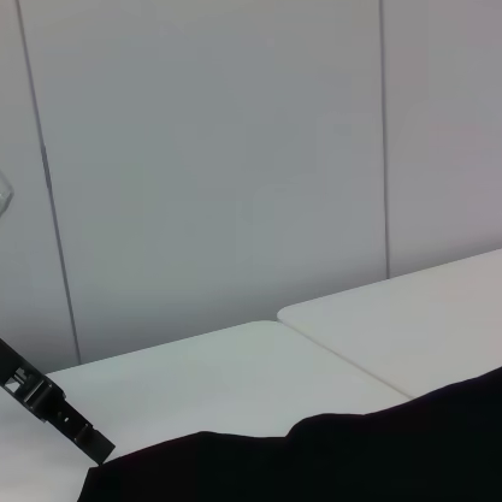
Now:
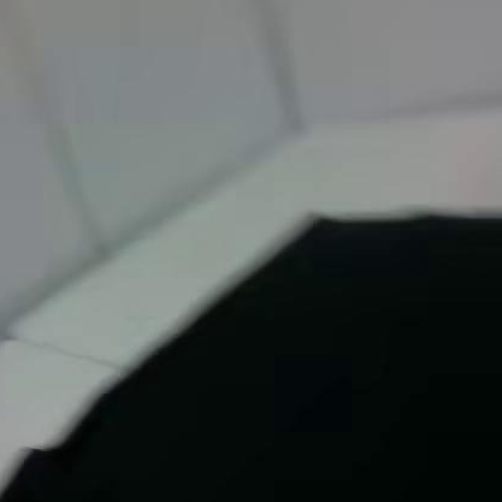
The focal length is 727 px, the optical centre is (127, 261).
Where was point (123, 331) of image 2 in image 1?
[375, 335]
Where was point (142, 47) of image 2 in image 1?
[483, 43]
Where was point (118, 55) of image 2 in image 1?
[454, 45]
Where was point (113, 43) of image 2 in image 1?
[453, 31]
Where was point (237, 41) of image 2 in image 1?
out of view
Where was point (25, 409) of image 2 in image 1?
[256, 378]
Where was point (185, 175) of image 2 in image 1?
[482, 193]
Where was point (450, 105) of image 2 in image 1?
out of view
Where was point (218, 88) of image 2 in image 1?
out of view
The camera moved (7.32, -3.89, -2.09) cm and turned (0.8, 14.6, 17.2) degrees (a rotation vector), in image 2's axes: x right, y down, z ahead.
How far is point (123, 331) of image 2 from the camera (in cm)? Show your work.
Match in image 1: (375, 335)
Lens distortion: small
Corrected for the turn = (375, 335) rotated by (-0.8, -14.6, -17.2) degrees = (195, 295)
Disparity in x = 195 - 123 = 72 px
Pixels from centre = 195 - 127 = 68 px
Depth = (focal length × move right - pixels from centre × move ahead) / disparity = (727 × 7.32 - 68 × (-2.09)) / 72 = (5321.64 - (-142.12)) / 72 = 5463.76 / 72 = 75.9 cm
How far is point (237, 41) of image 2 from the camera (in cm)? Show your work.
Match in image 1: out of view, so can't triangulate
Depth by eye ≈ 96.3 cm
